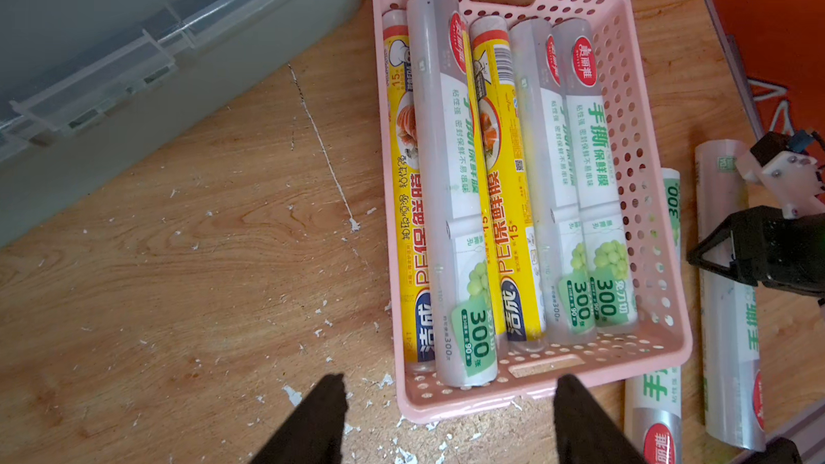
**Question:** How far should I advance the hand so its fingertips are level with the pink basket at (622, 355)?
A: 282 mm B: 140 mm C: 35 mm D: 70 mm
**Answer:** B

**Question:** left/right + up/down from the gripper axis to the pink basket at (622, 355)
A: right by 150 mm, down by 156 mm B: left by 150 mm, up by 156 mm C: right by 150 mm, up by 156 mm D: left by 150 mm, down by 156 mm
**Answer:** A

